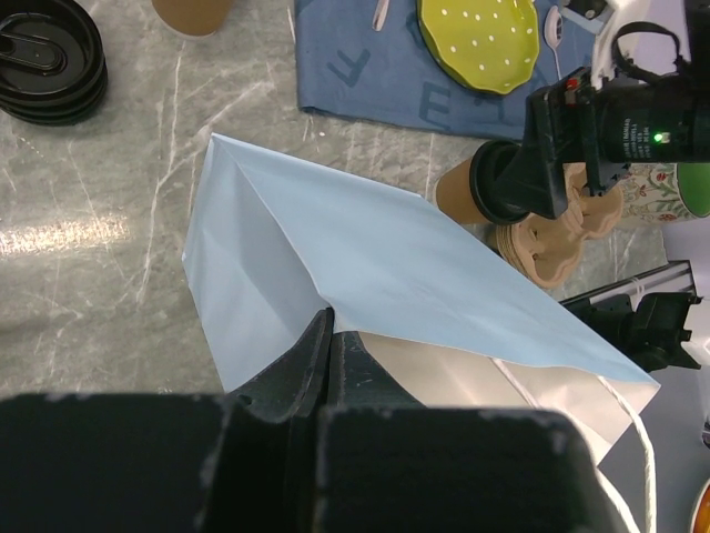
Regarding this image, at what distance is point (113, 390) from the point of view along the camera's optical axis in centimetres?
36.6

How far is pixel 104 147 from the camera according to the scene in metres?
0.373

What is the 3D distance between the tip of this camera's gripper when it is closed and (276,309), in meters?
0.041

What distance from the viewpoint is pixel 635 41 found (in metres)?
0.313

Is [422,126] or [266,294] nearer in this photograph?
[266,294]

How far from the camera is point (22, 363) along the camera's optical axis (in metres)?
0.340

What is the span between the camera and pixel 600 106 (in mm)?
312

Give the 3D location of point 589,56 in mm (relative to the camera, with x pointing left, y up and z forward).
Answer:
(-366, 330, 666)

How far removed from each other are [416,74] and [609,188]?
0.273m

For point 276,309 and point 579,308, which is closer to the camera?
point 276,309

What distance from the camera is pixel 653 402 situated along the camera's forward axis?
0.679m

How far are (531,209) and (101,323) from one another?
1.254 feet

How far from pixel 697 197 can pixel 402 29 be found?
45.5 centimetres

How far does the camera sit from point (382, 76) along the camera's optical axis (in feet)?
1.622

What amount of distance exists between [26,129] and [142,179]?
93 millimetres

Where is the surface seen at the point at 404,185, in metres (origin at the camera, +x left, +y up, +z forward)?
(-0.059, 0.097, 0.506)

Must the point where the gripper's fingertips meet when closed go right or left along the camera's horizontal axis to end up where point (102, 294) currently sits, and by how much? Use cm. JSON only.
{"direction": "left", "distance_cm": 20.8}

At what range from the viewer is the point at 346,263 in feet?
0.596

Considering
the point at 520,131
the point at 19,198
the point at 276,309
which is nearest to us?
the point at 276,309

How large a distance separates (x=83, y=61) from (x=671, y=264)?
2.848 feet

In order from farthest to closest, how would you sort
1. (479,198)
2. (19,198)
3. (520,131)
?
(520,131) → (479,198) → (19,198)

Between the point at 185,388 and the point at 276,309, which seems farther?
the point at 185,388

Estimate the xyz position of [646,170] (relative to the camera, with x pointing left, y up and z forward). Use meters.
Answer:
(-0.409, 0.138, 0.600)

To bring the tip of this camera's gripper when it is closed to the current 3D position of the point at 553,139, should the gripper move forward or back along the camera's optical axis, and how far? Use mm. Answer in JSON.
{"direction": "forward", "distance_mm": 171}

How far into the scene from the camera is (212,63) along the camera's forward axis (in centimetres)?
41.8

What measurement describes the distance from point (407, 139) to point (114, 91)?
305mm

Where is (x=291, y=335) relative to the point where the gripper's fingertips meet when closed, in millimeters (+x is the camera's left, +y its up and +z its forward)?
(18, -8, 18)
